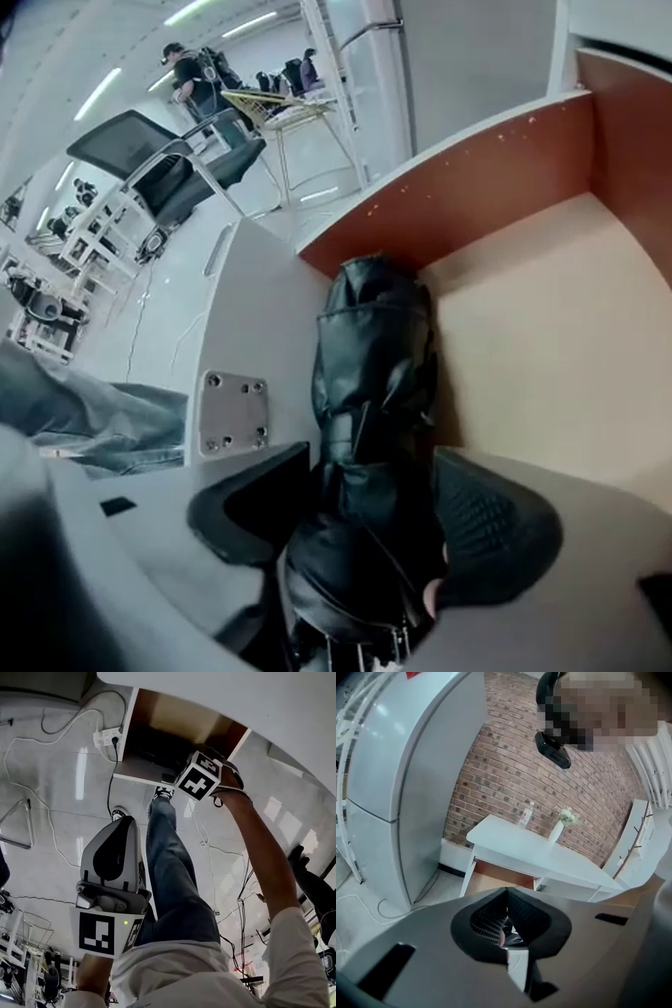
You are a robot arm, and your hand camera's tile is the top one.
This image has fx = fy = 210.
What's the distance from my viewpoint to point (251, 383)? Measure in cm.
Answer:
The depth is 11.2 centimetres.
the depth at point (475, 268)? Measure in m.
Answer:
Roughly 0.151 metres from the viewpoint.
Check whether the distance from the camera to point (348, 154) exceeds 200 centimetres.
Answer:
no
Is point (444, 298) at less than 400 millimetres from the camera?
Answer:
yes
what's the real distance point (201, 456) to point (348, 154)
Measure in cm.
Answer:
Roughly 149.9 centimetres in a straight line.
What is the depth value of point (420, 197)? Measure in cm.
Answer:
Close to 13.2 centimetres.
